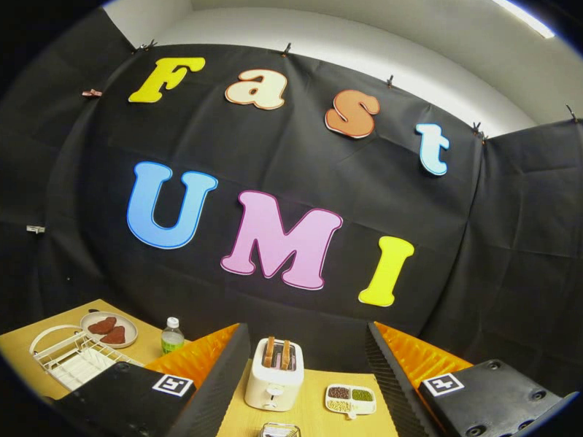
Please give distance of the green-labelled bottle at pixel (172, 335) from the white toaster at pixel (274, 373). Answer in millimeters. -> 260 mm.
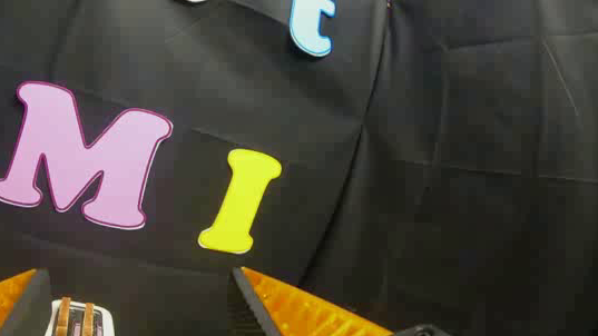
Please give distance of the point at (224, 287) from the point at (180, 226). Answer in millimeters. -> 241 mm.
